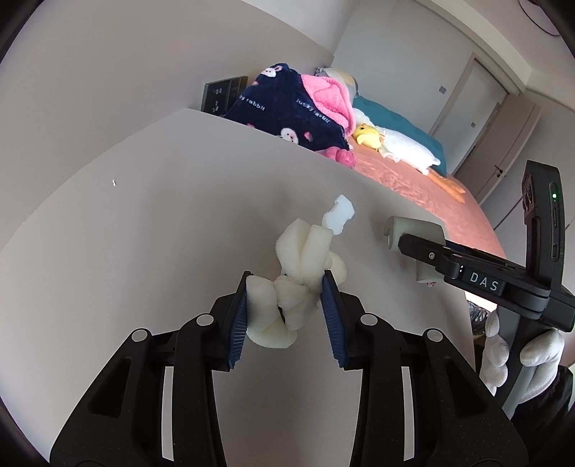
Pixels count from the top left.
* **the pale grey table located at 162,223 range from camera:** 15.8cm
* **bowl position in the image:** bowl not found
